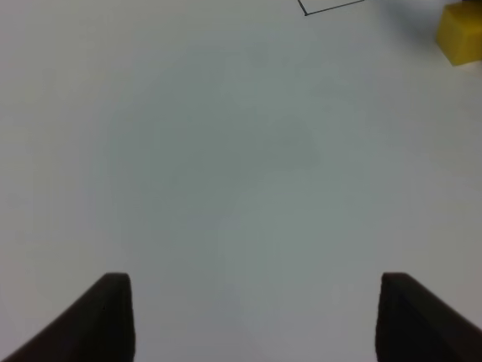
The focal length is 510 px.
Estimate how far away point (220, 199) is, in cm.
40.7
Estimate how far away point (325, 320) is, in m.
0.348
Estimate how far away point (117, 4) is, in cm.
54.7
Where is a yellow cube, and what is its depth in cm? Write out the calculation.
Position in the image: (468, 21)
Edges: (462, 1), (472, 60)
Size in pixels = sqrt((472 - 462)^2 + (60 - 1)^2) = 60 px
Real size: about 5.5 cm
Distance = focal length * real size / size in pixels = 510 * 5.5 / 60 = 46.8 cm
